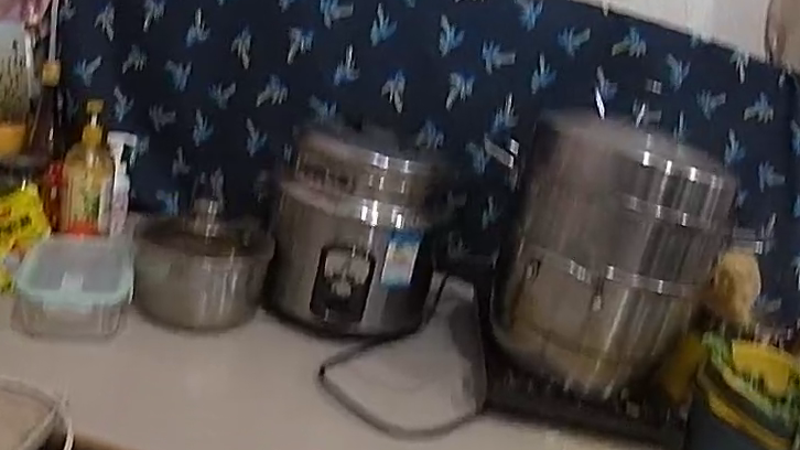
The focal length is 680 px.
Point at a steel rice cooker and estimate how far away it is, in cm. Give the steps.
Position in the image: (364, 201)
Opposite edges: (276, 218), (432, 245)
Span in pixels = sqrt((432 - 276)^2 + (245 - 218)^2) = 158 px
Actual span: about 20.7 cm
Depth = focal length * actual span / span in pixels = 680 * 20.7 / 158 = 89.1 cm
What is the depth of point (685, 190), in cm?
69.8
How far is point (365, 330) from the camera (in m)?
0.900
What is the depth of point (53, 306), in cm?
72.0
